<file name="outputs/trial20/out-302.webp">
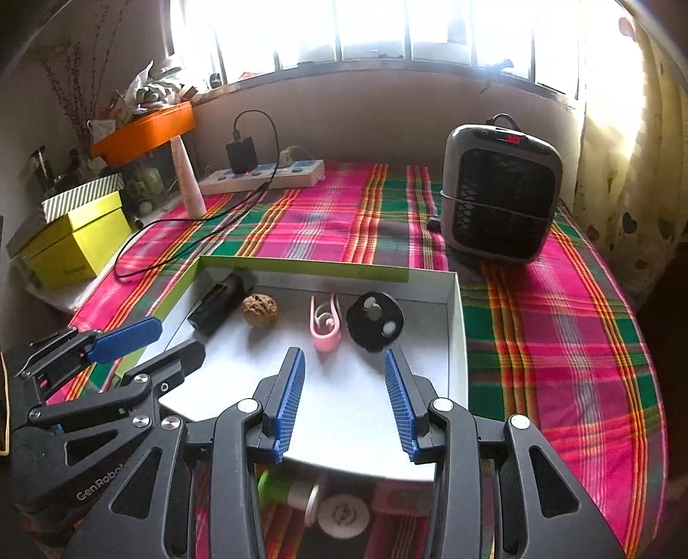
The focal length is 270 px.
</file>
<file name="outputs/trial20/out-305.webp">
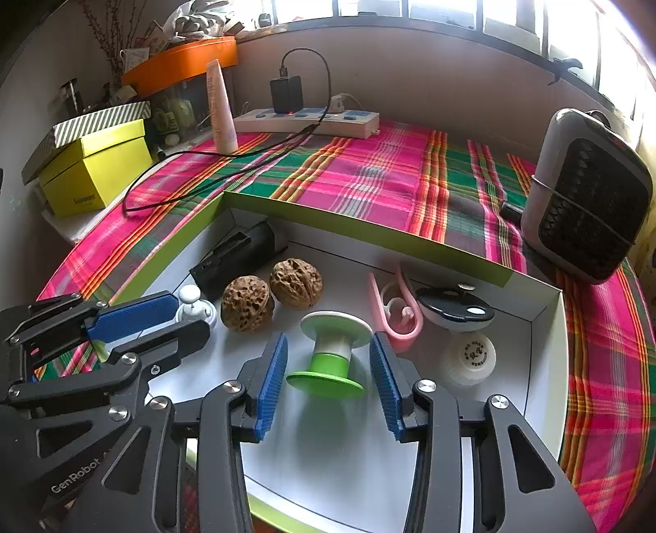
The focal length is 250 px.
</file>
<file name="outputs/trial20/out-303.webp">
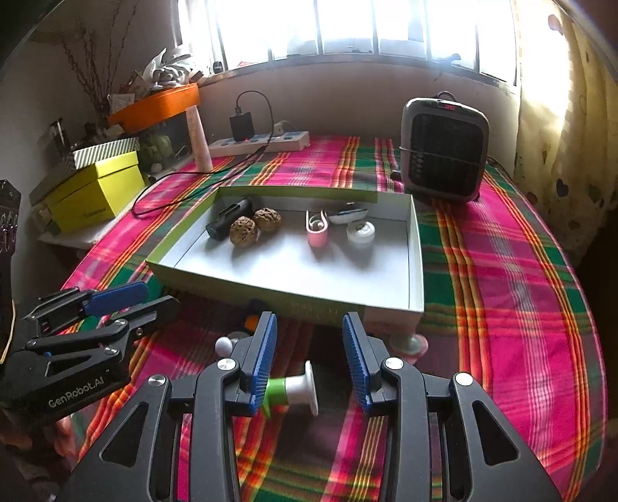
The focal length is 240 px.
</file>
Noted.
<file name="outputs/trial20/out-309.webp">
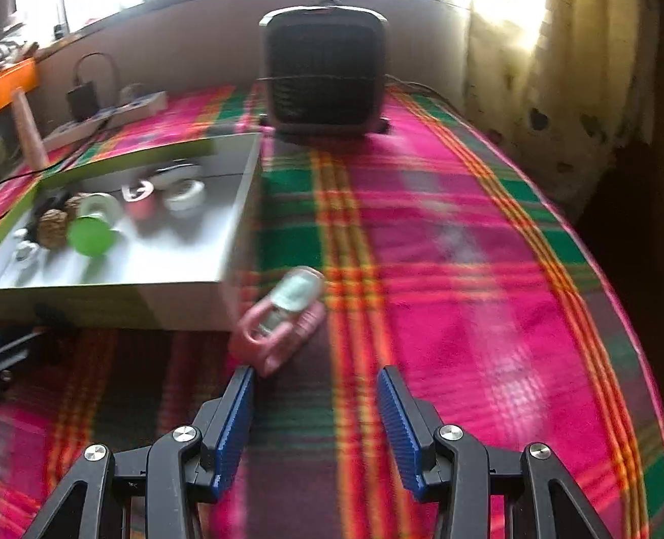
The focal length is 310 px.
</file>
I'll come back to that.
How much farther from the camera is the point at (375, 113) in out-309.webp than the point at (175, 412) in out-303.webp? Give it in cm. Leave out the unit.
20.3
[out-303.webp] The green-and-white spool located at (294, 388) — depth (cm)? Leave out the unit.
11.7
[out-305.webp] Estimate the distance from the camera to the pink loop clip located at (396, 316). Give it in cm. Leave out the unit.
12.4
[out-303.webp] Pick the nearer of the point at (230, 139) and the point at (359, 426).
point at (359, 426)
